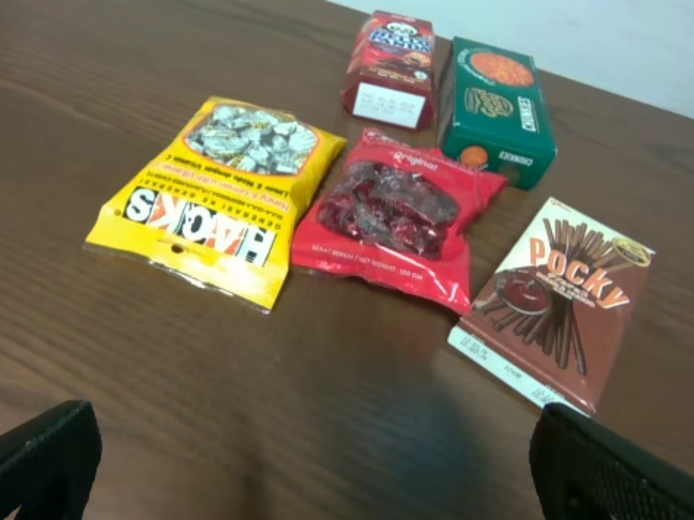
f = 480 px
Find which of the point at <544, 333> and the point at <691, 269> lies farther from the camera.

point at <691, 269>

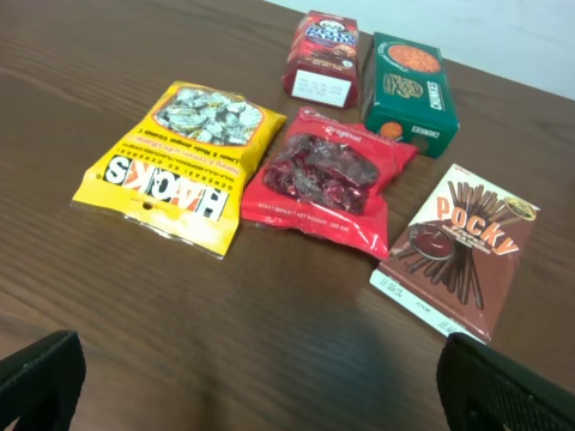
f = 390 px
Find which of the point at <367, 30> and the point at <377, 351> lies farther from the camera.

point at <367, 30>

